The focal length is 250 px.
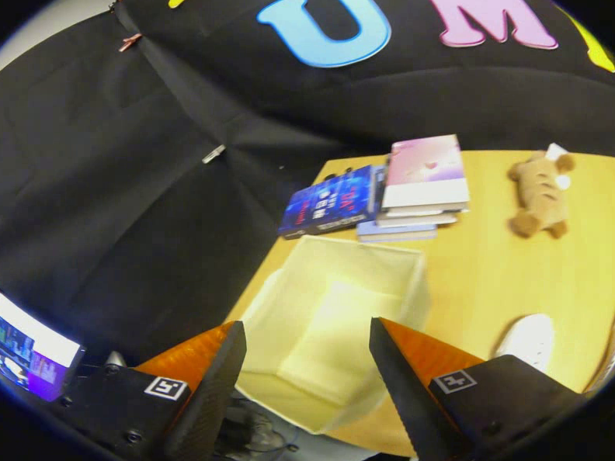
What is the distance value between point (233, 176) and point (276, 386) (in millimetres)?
879

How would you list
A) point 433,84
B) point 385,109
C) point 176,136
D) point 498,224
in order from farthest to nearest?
point 176,136 > point 385,109 > point 433,84 > point 498,224

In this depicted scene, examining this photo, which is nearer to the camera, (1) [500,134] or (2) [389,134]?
(1) [500,134]

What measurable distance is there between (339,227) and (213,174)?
2.011 ft

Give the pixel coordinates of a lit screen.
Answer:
[30, 348]

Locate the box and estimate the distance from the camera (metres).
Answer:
(339, 322), 0.446 metres

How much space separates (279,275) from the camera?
372 mm

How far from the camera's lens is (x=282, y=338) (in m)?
0.409

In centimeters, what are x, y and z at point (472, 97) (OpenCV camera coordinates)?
(42.1, -38.4, 45.9)

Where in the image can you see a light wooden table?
(503, 275)

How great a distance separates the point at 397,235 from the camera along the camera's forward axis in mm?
495

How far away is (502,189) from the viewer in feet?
1.466

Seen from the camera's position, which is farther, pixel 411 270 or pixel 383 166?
pixel 383 166

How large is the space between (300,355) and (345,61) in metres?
0.778

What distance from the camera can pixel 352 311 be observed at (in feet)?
1.471

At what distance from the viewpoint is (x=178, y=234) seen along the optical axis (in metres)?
0.843

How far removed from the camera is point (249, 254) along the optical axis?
3.511ft

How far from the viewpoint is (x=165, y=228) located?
31.76 inches

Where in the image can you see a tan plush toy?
(538, 194)

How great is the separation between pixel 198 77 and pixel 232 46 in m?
0.214

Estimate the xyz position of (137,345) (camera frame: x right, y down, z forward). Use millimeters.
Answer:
(-641, 508, 711)
